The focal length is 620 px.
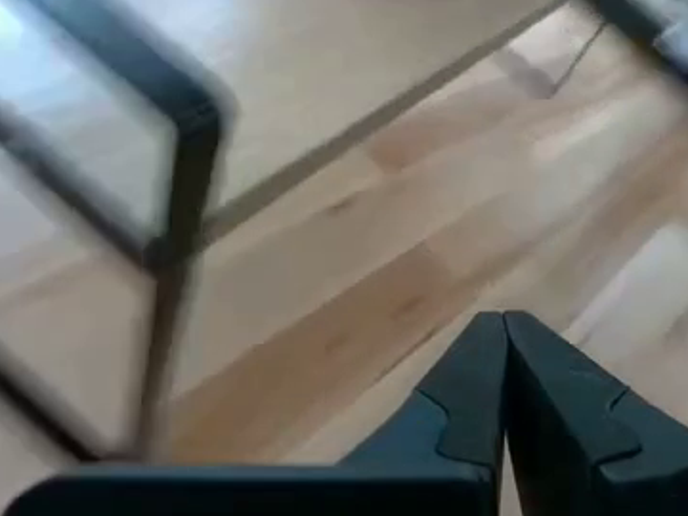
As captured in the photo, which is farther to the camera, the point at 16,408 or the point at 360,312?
the point at 360,312

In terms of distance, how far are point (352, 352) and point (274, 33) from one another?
15.7cm

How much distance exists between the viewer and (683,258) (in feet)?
1.313

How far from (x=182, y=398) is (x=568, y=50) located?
1.466ft

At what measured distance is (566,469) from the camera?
6.4 centimetres

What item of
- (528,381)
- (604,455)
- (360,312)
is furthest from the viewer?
(360,312)

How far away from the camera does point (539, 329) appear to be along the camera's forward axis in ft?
0.305

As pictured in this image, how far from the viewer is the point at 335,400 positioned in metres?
0.270

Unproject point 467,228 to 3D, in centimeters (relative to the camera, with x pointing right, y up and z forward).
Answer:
(7.2, 1.7, 35.3)

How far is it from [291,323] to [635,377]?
0.191m

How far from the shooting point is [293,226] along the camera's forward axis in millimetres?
318

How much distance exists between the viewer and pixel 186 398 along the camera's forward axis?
254 mm

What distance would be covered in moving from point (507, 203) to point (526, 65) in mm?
169

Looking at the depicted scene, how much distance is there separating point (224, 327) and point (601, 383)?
21.9cm

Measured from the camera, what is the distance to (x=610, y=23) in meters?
0.590

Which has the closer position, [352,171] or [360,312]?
[360,312]

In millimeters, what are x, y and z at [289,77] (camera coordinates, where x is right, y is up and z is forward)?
(-13, 46, 162)

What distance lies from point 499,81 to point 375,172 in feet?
0.544

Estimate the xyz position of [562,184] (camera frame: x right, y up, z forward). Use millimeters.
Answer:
(150, 51, 407)

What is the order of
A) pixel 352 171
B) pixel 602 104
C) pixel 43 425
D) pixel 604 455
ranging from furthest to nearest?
pixel 602 104 → pixel 352 171 → pixel 43 425 → pixel 604 455

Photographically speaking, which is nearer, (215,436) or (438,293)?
(215,436)

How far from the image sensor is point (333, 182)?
34.3cm

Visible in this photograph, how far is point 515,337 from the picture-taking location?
90 millimetres
